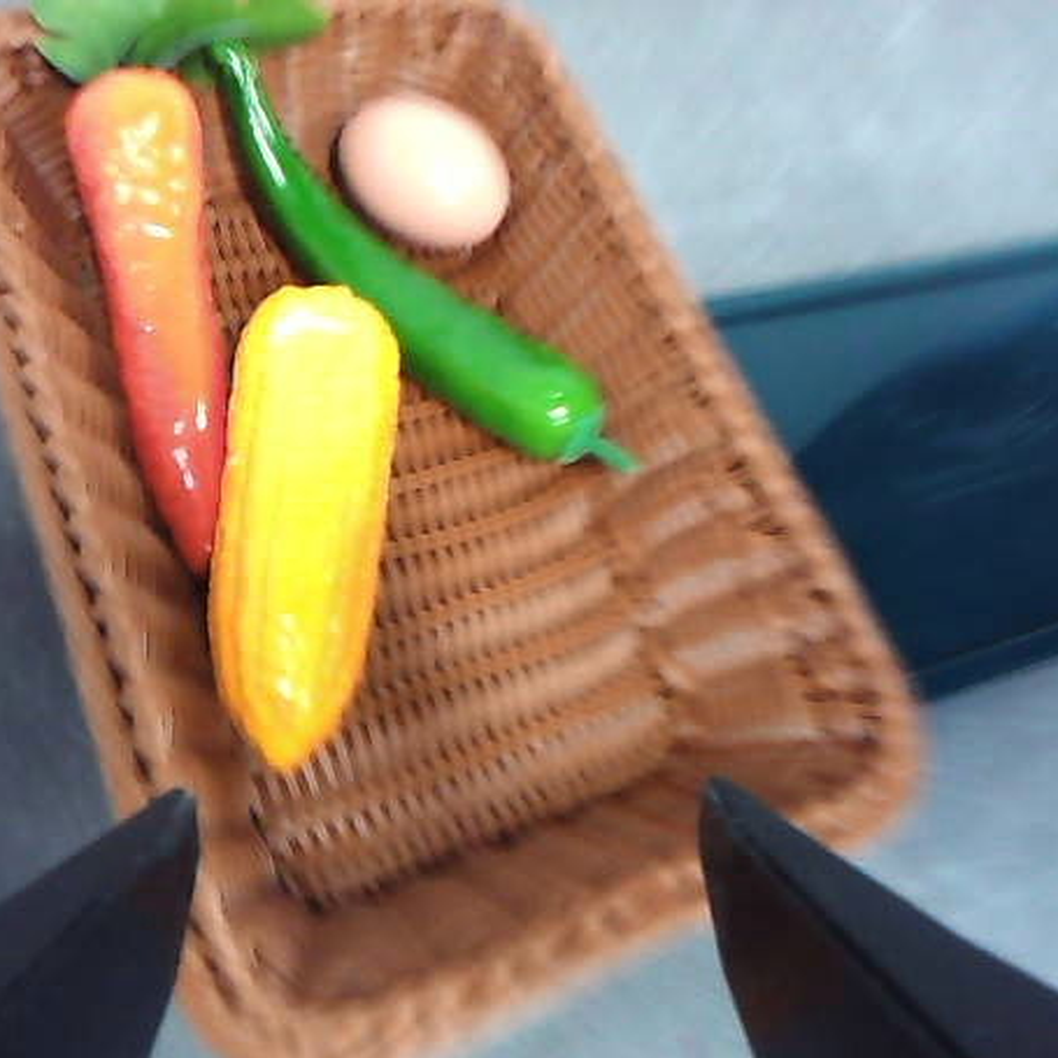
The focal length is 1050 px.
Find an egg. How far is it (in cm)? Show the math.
Location: (424, 170)
Opposite edges: (347, 119), (500, 221)
Apparent size = sqrt((500 - 347)^2 + (221 - 119)^2) = 184 px
Real size: about 6.1 cm
Depth = focal length * real size / apparent size = 1050 * 6.1 / 184 = 34.8 cm
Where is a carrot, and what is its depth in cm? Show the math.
Location: (154, 305)
Opposite edges: (121, 68), (213, 531)
Apparent size = sqrt((213 - 121)^2 + (531 - 68)^2) = 472 px
Real size: about 13.1 cm
Depth = focal length * real size / apparent size = 1050 * 13.1 / 472 = 29.1 cm
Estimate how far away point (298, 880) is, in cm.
28.1
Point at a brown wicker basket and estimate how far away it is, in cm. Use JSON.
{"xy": [554, 675], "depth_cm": 32.3}
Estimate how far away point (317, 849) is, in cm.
28.5
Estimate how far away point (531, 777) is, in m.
0.307
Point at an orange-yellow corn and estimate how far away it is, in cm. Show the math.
Location: (298, 524)
Opposite edges: (273, 770), (328, 287)
Apparent size = sqrt((328 - 273)^2 + (770 - 287)^2) = 486 px
Real size: about 13.5 cm
Depth = focal length * real size / apparent size = 1050 * 13.5 / 486 = 29.2 cm
